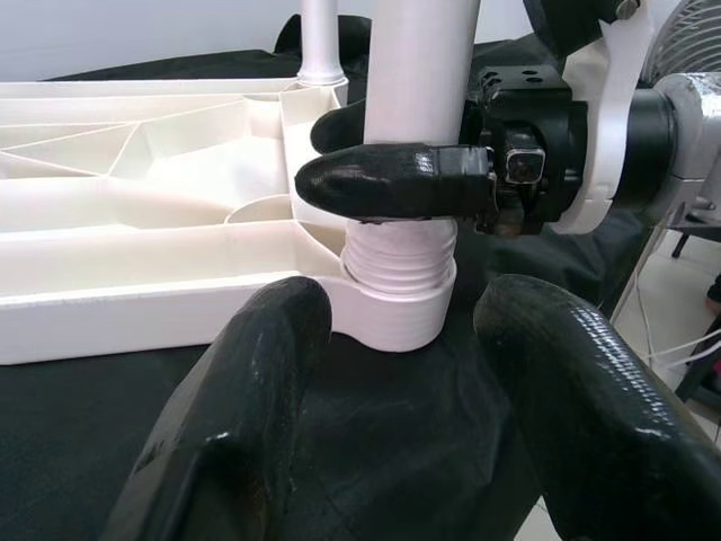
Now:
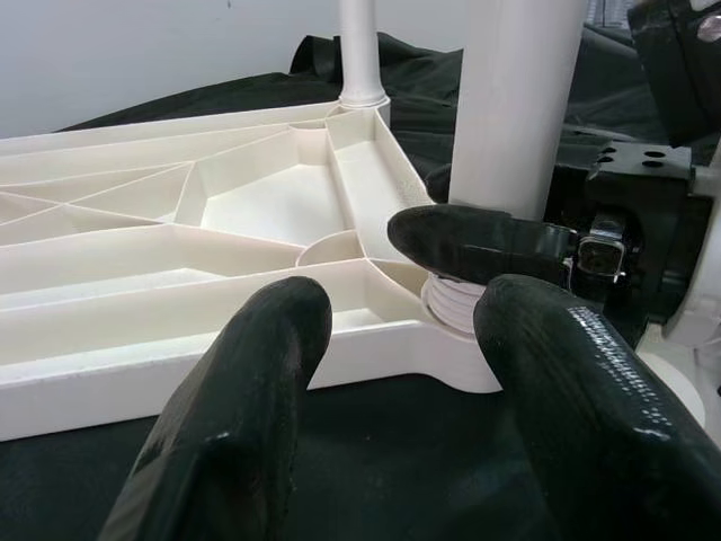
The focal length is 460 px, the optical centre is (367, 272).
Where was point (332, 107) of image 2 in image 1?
[290, 83]
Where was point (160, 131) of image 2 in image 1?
[109, 90]
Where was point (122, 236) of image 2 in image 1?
[52, 184]
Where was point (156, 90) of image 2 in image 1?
[113, 54]
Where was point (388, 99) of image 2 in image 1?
[346, 80]
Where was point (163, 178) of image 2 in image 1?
[105, 134]
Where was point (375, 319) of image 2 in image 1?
hidden
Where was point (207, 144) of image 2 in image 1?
[157, 108]
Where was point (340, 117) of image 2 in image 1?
[295, 93]
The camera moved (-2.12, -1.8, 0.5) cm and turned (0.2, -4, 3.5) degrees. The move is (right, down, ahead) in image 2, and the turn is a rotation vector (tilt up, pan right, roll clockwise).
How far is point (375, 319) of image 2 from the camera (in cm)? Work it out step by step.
Match in image 1: hidden, so can't triangulate
Depth by eye ≈ 22.4 cm
